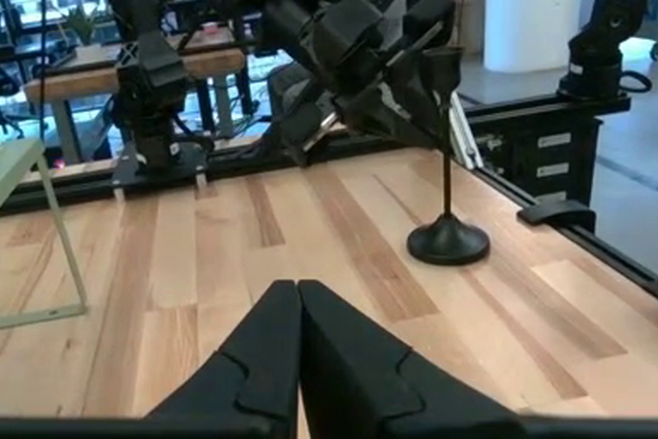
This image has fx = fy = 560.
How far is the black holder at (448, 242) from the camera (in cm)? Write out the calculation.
True size ≈ 18.0 cm
Edge pixels: (448, 47), (448, 264)
Apparent size = 264 - 47 = 217 px
Distance = focal length * true size / apparent size = 560 * 18.0 / 217 = 46.5 cm
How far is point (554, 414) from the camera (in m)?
0.315
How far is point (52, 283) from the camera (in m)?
0.558
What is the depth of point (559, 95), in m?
0.794
